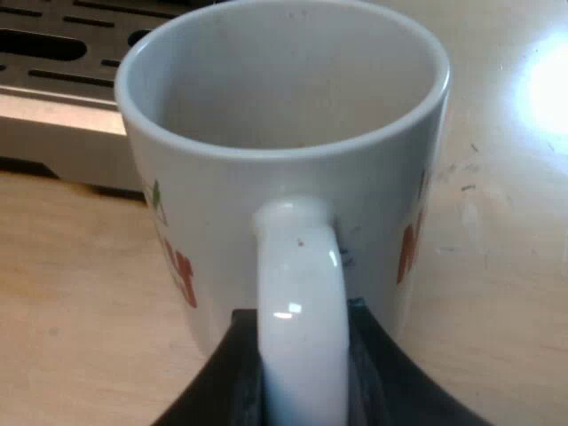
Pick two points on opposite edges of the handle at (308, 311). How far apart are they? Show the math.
Actual size ≈ 1.6 cm
Edge pixels: (258, 313), (346, 311)
Apparent size = √((346 − 258)² + (313 − 311)²) = 88 px
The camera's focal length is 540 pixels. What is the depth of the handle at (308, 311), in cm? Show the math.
Distance from the camera = focal length × actual size / apparent size = 540 × 1.6 / 88 = 9.8 cm
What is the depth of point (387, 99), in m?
0.166
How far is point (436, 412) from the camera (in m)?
0.071
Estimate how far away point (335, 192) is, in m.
0.120
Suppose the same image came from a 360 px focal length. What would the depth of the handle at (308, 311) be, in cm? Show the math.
Distance from the camera = focal length × actual size / apparent size = 360 × 1.6 / 88 = 6.5 cm
